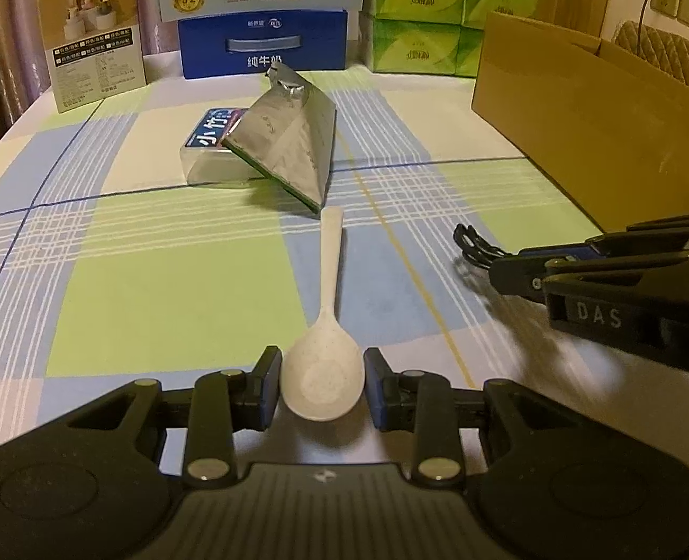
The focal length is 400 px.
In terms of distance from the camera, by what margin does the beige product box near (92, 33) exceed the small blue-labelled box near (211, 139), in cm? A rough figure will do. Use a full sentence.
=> The depth gap between the small blue-labelled box near (211, 139) and the farther beige product box near (92, 33) is 6 centimetres.
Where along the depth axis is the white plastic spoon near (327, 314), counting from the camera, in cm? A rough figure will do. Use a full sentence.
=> The range from the camera to the white plastic spoon near (327, 314) is 18 centimetres.
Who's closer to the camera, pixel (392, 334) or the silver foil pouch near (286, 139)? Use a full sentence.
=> Pixel (392, 334) and the silver foil pouch near (286, 139) differ in depth, and the closer of them is pixel (392, 334).
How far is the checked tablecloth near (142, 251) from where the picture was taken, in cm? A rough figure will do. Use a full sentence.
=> Measured from the camera, the checked tablecloth near (142, 251) is 23 centimetres away.
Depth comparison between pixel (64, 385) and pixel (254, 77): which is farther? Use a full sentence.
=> Depth comparison of pixel (64, 385) and pixel (254, 77): the farther is pixel (254, 77).
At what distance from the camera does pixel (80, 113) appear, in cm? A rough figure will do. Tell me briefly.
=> Pixel (80, 113) has a depth from the camera of 38 centimetres.
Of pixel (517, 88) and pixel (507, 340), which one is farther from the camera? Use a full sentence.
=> Between pixel (507, 340) and pixel (517, 88), the more distant from the lens is pixel (517, 88).
